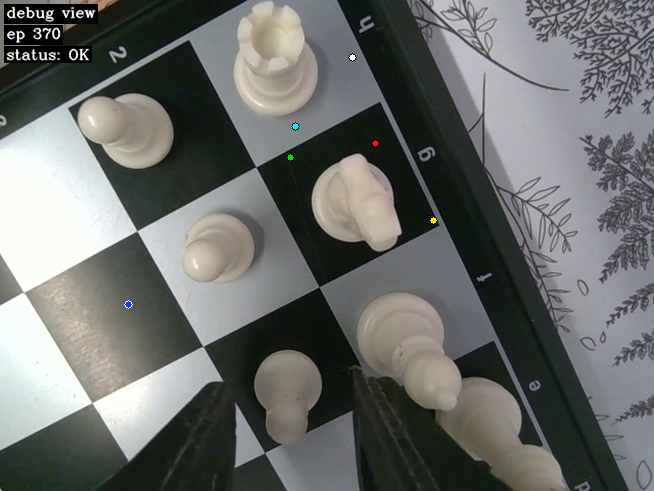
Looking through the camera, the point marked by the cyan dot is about 3.9 inches away.
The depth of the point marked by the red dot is 4.0 inches.
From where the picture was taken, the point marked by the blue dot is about 4.0 inches away.
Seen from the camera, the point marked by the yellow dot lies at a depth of 4.1 inches.
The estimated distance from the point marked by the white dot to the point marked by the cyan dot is 0.8 inches.
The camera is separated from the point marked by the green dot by 3.9 inches.
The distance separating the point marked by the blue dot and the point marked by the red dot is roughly 2.7 inches.
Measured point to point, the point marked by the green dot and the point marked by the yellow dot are 1.4 inches apart.
